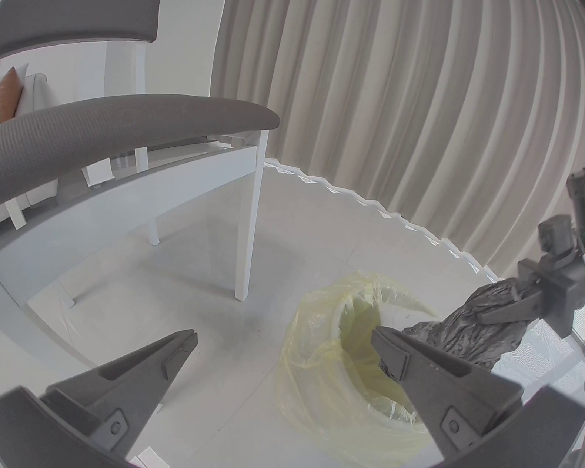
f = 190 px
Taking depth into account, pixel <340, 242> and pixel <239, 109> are 74.2 cm apart.
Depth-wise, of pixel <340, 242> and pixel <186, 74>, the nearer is pixel <340, 242>.
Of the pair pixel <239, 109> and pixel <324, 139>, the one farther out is pixel <324, 139>.
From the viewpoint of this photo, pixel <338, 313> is 25.4 cm away.
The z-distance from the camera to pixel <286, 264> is 67.0 cm.
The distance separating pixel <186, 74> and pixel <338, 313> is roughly 208.0 cm.
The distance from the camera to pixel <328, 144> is 131.0 cm.
